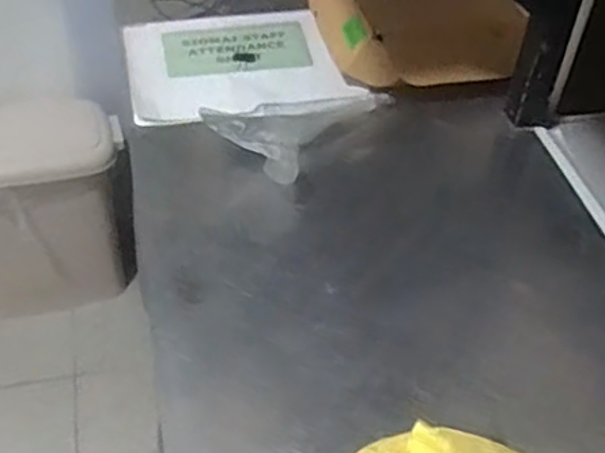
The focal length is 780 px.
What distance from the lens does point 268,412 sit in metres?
0.652

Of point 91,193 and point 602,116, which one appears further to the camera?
point 91,193

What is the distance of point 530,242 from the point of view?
0.814 metres

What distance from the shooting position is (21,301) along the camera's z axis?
1.739m

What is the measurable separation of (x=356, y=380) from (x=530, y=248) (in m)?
0.255

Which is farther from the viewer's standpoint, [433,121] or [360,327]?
[433,121]

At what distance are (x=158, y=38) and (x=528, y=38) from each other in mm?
469

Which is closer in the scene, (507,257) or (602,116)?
(507,257)

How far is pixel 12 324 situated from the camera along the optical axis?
1.737 m

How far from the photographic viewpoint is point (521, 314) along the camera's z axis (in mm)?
742

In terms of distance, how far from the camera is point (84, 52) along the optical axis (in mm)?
1509

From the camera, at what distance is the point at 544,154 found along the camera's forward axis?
36.40 inches

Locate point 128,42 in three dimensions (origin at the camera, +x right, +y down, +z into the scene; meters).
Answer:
(-0.227, -0.240, 1.019)

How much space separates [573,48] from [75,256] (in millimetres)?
1143

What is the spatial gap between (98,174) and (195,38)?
588 mm

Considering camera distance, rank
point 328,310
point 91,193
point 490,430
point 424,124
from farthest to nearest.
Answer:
point 91,193, point 424,124, point 328,310, point 490,430

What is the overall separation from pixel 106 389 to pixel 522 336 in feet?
3.630

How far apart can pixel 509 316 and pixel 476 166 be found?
225 mm

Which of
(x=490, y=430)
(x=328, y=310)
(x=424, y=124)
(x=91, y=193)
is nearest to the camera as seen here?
(x=490, y=430)

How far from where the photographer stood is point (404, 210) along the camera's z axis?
0.842 metres

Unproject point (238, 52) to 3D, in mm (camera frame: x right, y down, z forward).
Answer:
(-84, -229, 1028)

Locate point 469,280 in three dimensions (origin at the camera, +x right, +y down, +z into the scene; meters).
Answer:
(0.166, 0.054, 0.768)

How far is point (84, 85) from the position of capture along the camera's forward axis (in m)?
1.551
